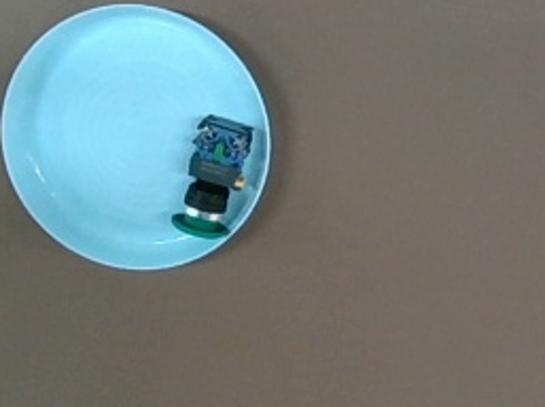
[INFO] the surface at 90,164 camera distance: 0.596 m
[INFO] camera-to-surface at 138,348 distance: 0.633 m
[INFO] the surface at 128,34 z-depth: 0.565 m
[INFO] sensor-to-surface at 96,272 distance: 0.621 m
